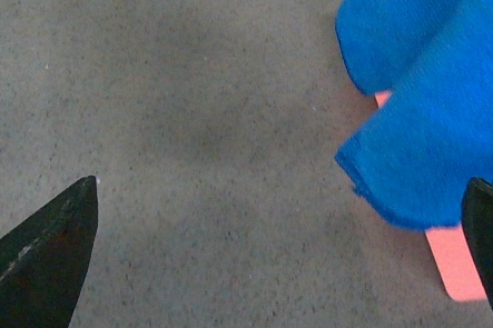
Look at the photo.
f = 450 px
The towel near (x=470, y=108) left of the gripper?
No.
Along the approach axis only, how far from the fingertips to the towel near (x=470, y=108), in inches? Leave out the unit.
3.7
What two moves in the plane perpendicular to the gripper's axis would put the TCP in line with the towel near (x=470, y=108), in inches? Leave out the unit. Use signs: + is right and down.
(3.9, 1.3)
